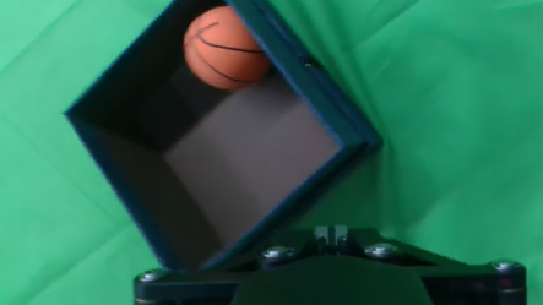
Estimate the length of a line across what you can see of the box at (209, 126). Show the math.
Real size ~ 16.0 cm
Edge pixels: (122, 199), (304, 49)
Size in pixels = sqrt((304 - 122)**2 + (199 - 49)**2) = 236 px
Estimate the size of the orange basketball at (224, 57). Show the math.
Real size ~ 5.5 cm
Edge pixels: (197, 17), (243, 86)
Size in pixels = sqrt((243 - 197)**2 + (86 - 17)**2) = 83 px
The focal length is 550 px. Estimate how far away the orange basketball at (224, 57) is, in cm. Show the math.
Distance from the camera = focal length * real size / size in pixels = 550 * 5.5 / 83 = 36.4 cm
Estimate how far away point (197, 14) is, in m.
0.39
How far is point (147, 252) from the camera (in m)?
0.45
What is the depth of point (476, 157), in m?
0.37
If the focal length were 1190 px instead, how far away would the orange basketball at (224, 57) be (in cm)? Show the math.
Distance from the camera = focal length * real size / size in pixels = 1190 * 5.5 / 83 = 78.9 cm
